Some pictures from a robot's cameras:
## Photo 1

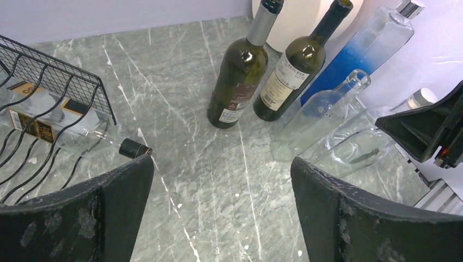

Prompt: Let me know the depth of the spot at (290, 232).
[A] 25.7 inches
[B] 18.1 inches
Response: [B]

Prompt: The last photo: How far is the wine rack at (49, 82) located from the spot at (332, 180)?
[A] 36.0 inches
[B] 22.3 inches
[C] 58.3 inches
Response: [B]

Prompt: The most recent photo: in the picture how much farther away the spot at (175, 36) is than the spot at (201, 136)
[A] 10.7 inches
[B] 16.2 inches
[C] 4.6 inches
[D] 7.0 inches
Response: [C]

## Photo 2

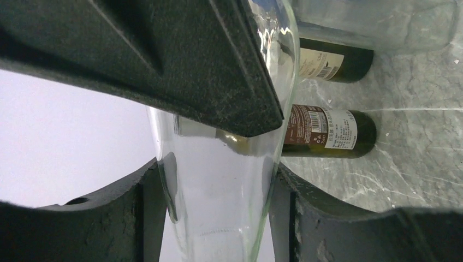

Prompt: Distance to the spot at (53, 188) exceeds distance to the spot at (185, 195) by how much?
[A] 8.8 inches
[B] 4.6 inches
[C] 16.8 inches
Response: [C]

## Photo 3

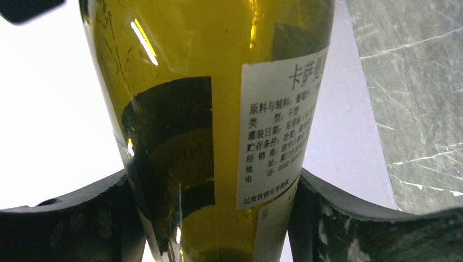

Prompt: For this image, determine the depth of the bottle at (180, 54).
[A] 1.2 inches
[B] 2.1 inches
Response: [B]

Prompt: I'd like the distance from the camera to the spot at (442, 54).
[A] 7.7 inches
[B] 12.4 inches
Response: [B]

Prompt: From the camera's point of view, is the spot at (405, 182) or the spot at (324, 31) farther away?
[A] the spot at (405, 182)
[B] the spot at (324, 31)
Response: [A]

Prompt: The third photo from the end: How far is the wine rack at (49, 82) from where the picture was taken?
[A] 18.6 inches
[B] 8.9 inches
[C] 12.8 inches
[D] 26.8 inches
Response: [A]

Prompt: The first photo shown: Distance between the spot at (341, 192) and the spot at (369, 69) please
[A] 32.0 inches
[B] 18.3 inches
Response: [B]

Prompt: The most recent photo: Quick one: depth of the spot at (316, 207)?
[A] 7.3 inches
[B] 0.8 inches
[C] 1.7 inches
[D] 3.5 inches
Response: [D]

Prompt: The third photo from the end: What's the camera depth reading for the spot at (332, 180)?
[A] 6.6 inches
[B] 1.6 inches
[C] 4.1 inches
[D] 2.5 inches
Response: [C]

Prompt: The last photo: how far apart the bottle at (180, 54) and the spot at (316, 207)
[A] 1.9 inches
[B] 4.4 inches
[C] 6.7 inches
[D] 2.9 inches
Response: [D]

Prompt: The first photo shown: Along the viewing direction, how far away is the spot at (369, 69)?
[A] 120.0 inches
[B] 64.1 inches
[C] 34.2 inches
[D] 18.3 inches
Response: [D]

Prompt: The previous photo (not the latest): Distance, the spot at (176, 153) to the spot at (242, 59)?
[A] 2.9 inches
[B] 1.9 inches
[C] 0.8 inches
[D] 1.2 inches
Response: [B]

